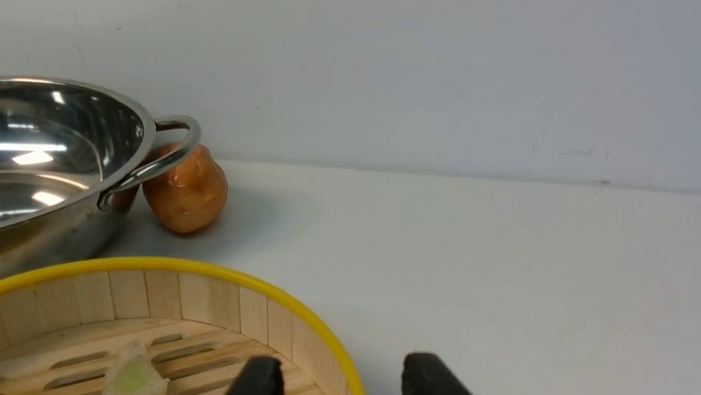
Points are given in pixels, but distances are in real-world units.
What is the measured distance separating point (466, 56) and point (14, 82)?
365 mm

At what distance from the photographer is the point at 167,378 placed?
0.31m

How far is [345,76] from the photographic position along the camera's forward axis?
1.846 feet

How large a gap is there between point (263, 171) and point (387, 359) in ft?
0.89

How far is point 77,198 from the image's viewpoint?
369 mm

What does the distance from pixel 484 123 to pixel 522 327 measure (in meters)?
0.23

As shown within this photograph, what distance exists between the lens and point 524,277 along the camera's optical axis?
1.478 ft

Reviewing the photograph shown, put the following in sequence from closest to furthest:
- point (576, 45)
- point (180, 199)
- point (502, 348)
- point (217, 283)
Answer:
point (217, 283) → point (502, 348) → point (180, 199) → point (576, 45)

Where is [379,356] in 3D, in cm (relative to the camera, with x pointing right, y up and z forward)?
(1.6, -8.9, 36.7)

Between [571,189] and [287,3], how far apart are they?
11.35 inches

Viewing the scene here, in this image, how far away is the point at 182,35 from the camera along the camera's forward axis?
0.56 metres

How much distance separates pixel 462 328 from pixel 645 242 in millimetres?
193

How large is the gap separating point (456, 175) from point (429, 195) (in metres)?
0.05

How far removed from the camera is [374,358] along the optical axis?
0.36m

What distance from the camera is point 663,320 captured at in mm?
418

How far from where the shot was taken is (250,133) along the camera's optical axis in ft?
1.96

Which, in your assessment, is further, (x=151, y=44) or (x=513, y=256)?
(x=151, y=44)

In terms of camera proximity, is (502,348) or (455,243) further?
(455,243)

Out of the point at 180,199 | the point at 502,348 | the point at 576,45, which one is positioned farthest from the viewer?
the point at 576,45

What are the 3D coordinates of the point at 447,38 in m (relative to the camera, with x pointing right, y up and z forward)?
(0.077, 0.128, 0.540)

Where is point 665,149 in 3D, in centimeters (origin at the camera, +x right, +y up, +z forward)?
(26.3, 3.9, 57.2)

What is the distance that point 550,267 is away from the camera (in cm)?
46.4

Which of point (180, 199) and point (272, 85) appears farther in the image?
point (272, 85)
